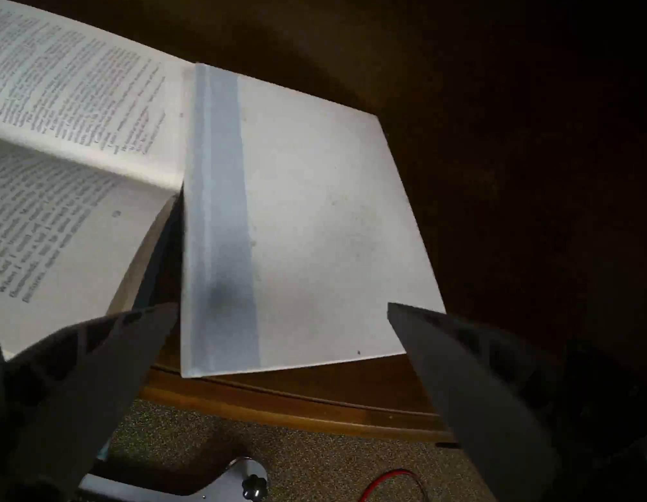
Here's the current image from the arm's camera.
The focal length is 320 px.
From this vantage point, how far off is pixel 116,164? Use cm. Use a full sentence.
From the viewpoint of this photo, pixel 116,164 is 18.4 cm away.
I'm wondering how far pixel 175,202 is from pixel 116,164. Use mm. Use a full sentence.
The direct distance between pixel 116,164 and pixel 175,202 works out to 48 mm.
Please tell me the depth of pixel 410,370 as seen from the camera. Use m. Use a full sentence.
Pixel 410,370 is at a depth of 0.243 m.
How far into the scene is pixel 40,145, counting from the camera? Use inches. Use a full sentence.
The estimated depth of pixel 40,145 from the camera is 6.5 in.
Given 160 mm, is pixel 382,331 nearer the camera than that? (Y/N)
N
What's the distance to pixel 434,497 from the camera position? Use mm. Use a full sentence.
Looking through the camera, pixel 434,497 is about 969 mm away.
